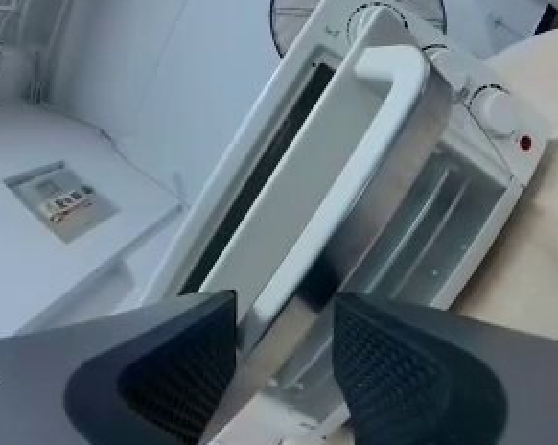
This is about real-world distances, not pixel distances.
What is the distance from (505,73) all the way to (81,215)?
70.73 inches

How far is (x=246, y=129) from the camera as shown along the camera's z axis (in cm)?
22.6

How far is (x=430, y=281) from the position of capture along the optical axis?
0.839 feet

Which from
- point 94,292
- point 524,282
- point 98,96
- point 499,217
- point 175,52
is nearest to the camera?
point 524,282

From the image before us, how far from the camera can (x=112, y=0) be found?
1497 millimetres

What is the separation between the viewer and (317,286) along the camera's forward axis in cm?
10.8

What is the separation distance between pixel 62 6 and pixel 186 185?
5.469ft

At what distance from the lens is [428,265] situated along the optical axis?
257 mm

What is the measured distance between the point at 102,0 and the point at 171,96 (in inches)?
37.54

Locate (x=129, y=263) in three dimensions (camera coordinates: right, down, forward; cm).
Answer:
(-77.2, 23.7, 145.4)

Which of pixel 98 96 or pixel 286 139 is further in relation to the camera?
pixel 98 96

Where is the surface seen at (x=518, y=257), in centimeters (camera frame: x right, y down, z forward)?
(21.2, 4.3, 21.9)

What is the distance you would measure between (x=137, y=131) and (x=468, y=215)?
212.4cm

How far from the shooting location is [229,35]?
148.5 cm

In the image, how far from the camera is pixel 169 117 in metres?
1.79

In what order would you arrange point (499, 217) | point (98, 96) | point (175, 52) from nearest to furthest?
point (499, 217) < point (175, 52) < point (98, 96)

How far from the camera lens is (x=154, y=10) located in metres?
1.49

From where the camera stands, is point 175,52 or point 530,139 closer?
point 530,139

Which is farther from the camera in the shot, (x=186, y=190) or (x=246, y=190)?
(x=186, y=190)

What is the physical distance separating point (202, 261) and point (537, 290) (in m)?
0.28

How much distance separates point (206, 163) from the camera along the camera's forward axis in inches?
73.25

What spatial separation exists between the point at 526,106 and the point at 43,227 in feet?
5.66

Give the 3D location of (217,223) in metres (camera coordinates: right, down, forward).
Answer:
(-0.053, 0.002, 0.253)
